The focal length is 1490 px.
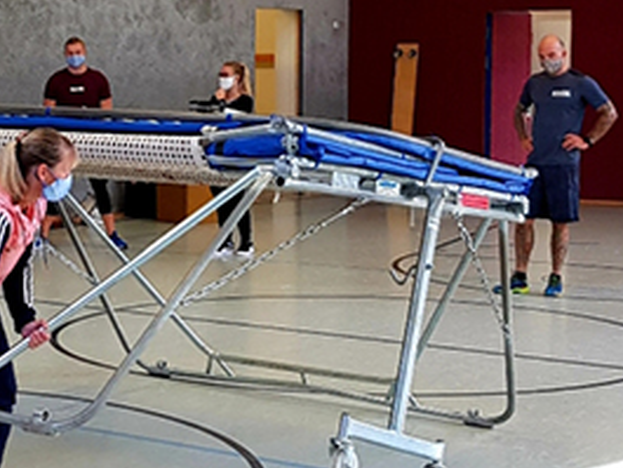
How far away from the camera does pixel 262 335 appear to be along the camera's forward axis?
28.1 ft

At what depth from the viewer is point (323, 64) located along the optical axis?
62.1 ft

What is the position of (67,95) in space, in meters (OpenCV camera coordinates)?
(-2.23, -1.27, 13.79)

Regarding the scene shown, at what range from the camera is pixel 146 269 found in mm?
11226

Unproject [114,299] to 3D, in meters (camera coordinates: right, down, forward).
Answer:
(-1.27, 0.43, 9.67)

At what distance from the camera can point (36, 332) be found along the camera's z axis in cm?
461

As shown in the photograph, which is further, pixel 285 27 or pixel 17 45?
pixel 285 27

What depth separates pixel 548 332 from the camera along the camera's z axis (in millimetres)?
8618

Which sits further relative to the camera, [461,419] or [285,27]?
[285,27]

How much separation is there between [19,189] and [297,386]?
2.48 metres

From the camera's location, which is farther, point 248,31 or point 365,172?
point 248,31

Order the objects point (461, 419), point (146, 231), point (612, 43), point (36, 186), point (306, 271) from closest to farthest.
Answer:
point (36, 186) < point (461, 419) < point (306, 271) < point (146, 231) < point (612, 43)

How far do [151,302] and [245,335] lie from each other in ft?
4.17

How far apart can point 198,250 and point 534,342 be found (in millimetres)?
5115

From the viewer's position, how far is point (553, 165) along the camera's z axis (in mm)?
10159

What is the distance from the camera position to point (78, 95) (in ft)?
45.3

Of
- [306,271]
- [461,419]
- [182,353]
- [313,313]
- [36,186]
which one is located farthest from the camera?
[306,271]

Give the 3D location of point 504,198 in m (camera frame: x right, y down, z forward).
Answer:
(0.76, -0.14, 5.86)

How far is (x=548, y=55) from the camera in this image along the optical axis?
10.1 m

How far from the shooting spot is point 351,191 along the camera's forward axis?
5.17 meters

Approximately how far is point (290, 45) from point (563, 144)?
29.8 ft

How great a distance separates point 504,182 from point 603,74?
473 inches

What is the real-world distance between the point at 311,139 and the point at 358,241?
27.7 ft
